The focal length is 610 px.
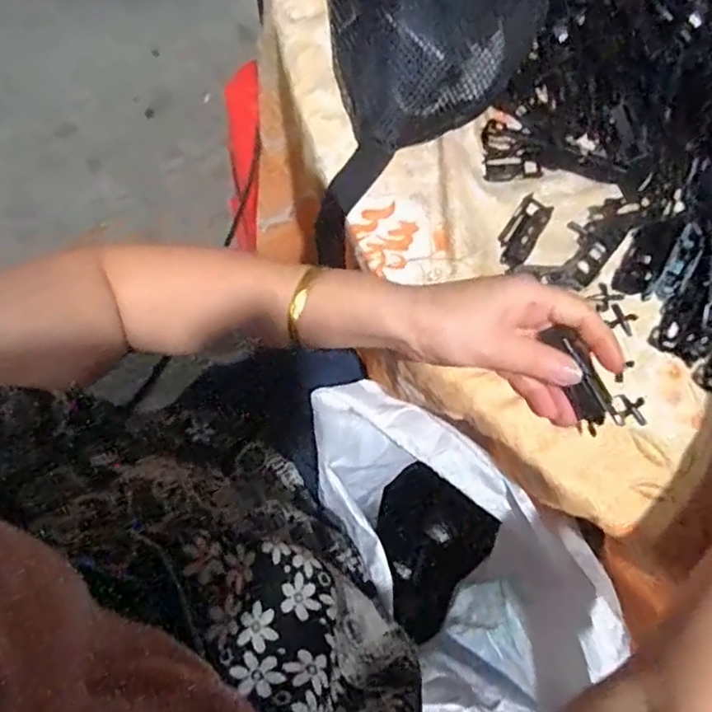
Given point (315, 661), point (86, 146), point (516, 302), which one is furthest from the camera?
point (86, 146)

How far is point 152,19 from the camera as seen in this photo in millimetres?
1328

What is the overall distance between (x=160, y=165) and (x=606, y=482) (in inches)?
44.27

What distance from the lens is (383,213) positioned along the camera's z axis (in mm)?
413

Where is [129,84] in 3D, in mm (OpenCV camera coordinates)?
(-482, -578, 1305)

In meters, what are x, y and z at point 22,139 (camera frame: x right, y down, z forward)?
(-0.693, -0.450, 1.274)

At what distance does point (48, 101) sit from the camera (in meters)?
1.29

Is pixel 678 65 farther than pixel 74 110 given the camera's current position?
No

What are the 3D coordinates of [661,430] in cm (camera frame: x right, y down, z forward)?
(19.0, 4.6, 38.0)

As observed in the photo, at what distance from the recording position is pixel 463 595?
719 mm

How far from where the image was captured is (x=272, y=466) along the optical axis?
545mm

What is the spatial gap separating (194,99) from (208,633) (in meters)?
1.19

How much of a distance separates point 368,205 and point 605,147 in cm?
16.4

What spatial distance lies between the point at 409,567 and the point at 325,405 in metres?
0.44

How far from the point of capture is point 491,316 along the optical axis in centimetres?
34.0

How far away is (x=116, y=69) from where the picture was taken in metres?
1.31

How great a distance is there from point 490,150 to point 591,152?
0.07 m

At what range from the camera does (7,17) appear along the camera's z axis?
132.6 cm

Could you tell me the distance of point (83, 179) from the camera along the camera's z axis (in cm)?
126.9

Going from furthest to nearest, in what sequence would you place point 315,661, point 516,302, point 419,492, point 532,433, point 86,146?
point 86,146 → point 419,492 → point 532,433 → point 516,302 → point 315,661

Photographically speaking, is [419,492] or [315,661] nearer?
[315,661]

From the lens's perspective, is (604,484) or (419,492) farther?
(419,492)

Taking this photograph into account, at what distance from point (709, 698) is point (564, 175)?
1.014 ft
